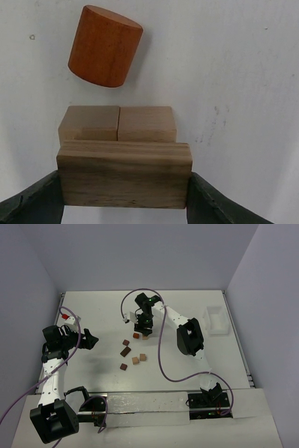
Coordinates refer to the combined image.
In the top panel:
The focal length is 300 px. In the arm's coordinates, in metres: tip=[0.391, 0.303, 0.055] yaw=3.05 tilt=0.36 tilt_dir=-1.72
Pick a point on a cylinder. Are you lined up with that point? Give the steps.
Cylinder: at (105, 45)
Where the gripper would land: (125, 177)
Offset right in the image: about -0.007 m
Offset up in the image: about 0.063 m
Image right, in the arm's axes = (cos(yaw), sin(yaw)) = (cos(3.05), sin(3.05)) = (-0.996, 0.091)
Image up, in the arm's axes = (-sin(yaw), cos(yaw)) = (-0.091, -0.996)
Move = offset right * image right + offset up * image up = -0.007 * (-0.996, 0.091) + 0.063 * (-0.091, -0.996) = (0.001, -0.063) m
New position = tip + move = (0.391, 0.303) + (0.001, -0.063) = (0.392, 0.240) m
Length of the move = sqrt(0.001^2 + (-0.063)^2) = 0.063 m
Lined up (within 0.02 m)? 0.063 >= 0.02, so no
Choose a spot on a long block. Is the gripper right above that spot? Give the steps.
Long block: at (123, 174)
Where the gripper would land: (125, 177)
Offset right in the image: about 0.000 m
Offset up in the image: about 0.011 m
Image right, in the arm's axes = (cos(yaw), sin(yaw)) = (cos(3.05), sin(3.05)) = (-0.996, 0.091)
Image up, in the arm's axes = (-sin(yaw), cos(yaw)) = (-0.091, -0.996)
Move = offset right * image right + offset up * image up = 0.000 * (-0.996, 0.091) + 0.011 * (-0.091, -0.996) = (-0.001, -0.011) m
New position = tip + move = (0.391, 0.303) + (-0.001, -0.011) = (0.390, 0.292) m
Length of the move = sqrt((-0.001)^2 + (-0.011)^2) = 0.011 m
Lined up (within 0.02 m)? 0.011 < 0.02, so yes
